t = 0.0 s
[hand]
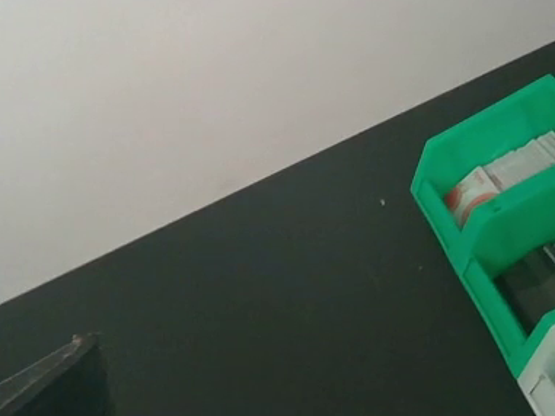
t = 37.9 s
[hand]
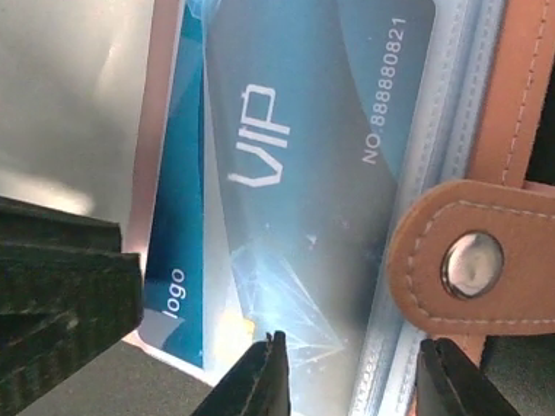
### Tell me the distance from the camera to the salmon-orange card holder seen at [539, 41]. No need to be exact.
I'd say 10 centimeters.

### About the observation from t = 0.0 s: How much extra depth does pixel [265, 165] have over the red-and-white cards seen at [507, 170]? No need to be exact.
I'd say 26 centimeters.

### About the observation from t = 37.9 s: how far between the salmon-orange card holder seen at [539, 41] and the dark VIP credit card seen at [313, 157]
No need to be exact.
That's roughly 5 centimeters.

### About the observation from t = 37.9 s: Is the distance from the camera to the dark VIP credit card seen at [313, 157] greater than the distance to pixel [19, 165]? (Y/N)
N

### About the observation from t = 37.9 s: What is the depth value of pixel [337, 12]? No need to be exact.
Roughly 11 centimeters.

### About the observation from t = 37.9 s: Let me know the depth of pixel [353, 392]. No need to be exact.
Roughly 12 centimeters.

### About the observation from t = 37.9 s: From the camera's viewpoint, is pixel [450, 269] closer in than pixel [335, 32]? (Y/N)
Y

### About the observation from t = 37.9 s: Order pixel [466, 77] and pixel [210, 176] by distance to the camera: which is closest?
Going with pixel [466, 77].

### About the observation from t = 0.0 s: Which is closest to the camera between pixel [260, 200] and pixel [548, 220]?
Going with pixel [548, 220].

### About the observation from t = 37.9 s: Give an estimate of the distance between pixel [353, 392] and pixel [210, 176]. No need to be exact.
My estimate is 5 centimeters.

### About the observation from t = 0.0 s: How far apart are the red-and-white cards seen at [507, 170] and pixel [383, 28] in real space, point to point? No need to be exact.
Close to 24 centimeters.

